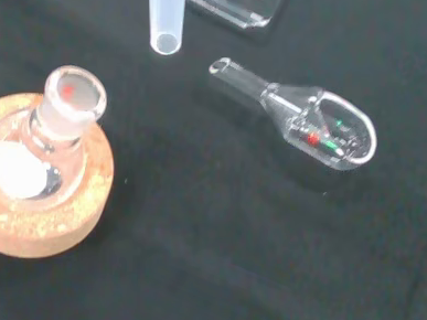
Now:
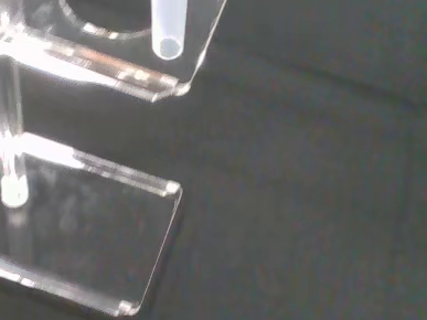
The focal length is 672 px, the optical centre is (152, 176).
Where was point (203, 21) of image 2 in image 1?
out of view
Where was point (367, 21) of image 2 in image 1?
out of view
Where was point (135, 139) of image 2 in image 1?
out of view
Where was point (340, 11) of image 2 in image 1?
out of view
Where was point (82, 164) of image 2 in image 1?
out of view
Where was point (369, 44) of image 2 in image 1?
out of view
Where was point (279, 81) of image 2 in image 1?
out of view
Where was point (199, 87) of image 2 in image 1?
out of view
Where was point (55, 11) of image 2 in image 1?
out of view
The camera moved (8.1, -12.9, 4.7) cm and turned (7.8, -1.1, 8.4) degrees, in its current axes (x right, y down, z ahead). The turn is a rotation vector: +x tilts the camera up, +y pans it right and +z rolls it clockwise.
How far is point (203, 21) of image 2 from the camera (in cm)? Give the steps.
Match in image 1: out of view, so can't triangulate
Depth by eye ≈ 27.9 cm
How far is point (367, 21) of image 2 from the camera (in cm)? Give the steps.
Match in image 1: out of view, so can't triangulate
Depth by eye ≈ 57.8 cm
